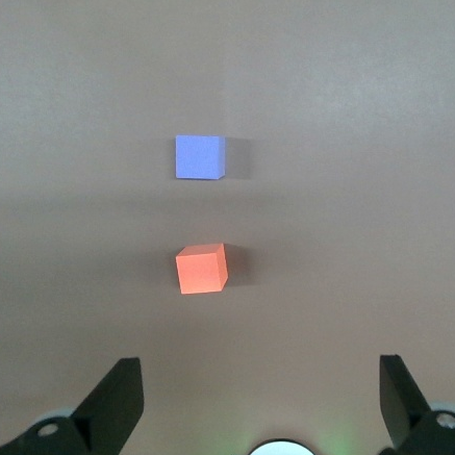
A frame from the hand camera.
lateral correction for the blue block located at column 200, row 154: left
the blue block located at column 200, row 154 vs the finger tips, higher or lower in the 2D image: higher
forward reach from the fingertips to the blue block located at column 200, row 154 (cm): 42.1
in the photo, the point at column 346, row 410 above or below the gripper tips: below
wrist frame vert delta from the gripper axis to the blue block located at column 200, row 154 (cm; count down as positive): -9.9
